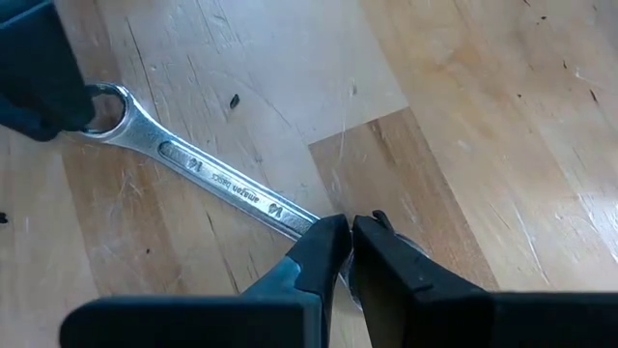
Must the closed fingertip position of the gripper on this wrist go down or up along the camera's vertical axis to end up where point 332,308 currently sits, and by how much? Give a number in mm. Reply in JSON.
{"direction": "down", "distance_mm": 23}

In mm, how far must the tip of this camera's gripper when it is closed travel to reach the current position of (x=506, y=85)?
76

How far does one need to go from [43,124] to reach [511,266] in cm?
15.6

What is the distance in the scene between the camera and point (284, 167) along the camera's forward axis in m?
0.10

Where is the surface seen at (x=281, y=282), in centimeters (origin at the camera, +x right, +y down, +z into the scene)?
(-0.7, 2.1, 6.2)

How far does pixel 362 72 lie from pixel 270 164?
4.5 centimetres

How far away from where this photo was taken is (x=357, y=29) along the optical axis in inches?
4.37

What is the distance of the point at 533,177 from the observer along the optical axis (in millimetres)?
105

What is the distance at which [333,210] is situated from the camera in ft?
0.33

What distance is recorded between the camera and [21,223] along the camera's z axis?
9.6cm

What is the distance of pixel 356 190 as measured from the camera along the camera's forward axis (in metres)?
0.10

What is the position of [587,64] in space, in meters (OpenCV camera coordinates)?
(0.101, -0.041, 0.115)

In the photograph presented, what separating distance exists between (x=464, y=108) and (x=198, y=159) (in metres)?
0.09

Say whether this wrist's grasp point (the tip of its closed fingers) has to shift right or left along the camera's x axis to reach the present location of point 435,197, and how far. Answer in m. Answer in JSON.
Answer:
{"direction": "right", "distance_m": 0.029}

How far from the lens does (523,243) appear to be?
101 millimetres

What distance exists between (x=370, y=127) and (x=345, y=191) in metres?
0.02

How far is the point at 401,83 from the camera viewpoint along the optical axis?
0.354 feet

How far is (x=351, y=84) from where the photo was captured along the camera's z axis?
0.11 meters

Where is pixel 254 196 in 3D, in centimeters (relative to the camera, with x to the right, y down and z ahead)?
(-1.9, 0.7, 9.9)

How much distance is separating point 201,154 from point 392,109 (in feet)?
0.21

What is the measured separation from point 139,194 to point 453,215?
0.10 m

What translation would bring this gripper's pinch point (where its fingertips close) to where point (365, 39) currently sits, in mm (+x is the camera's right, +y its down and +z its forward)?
(7, -66, 1)
